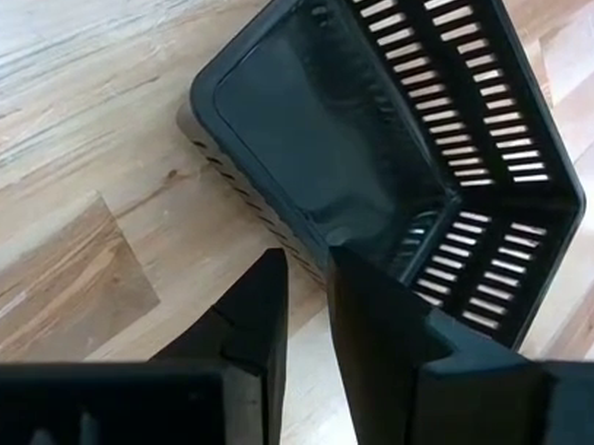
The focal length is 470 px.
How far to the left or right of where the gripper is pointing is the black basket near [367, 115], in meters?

Probably 0.033 meters right.

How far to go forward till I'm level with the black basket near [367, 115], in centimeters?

10.2 centimeters more.

